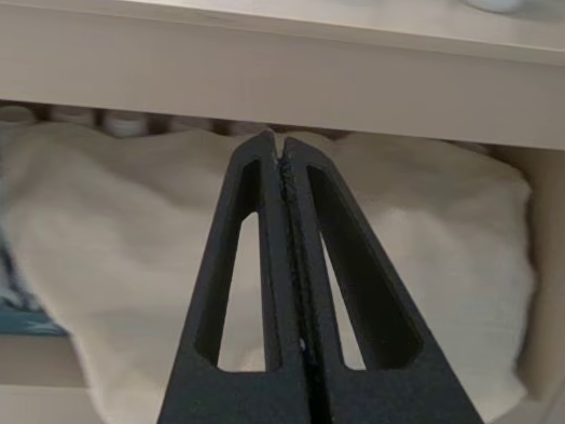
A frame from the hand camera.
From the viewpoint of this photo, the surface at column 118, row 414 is 86cm away.
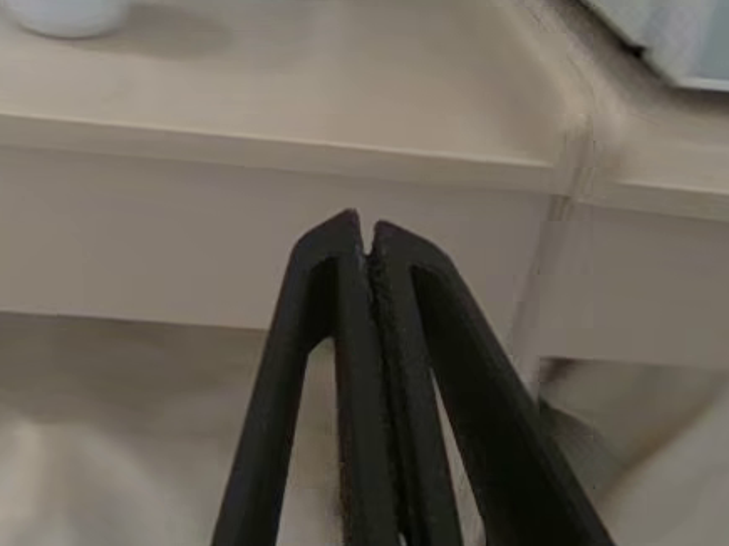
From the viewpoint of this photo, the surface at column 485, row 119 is 52cm away.
